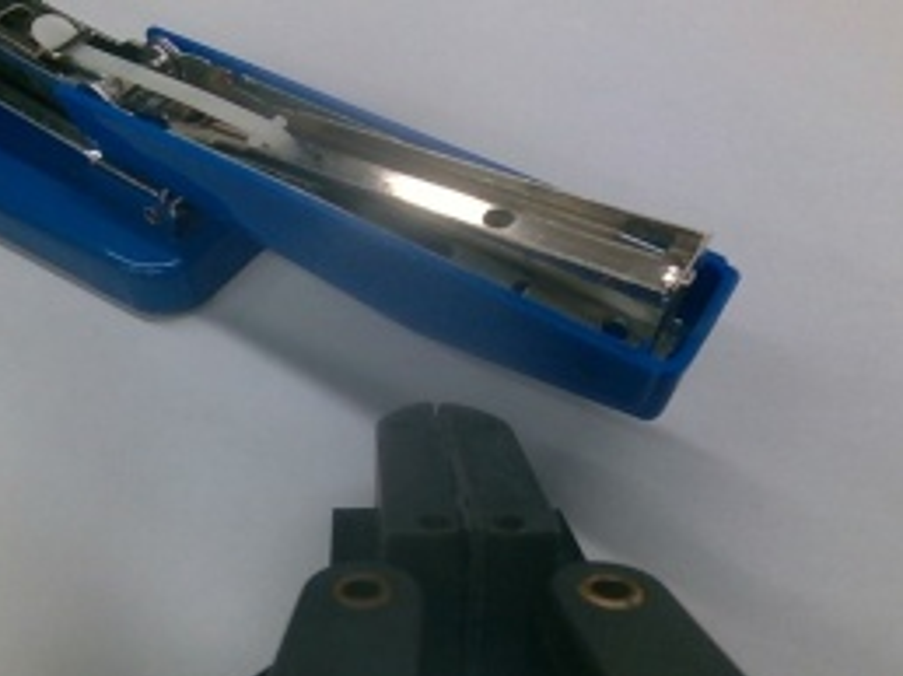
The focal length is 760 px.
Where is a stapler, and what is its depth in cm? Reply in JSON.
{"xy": [330, 194], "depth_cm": 11.7}
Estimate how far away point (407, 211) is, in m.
0.110
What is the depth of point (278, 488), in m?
0.124
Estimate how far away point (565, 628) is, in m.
0.062
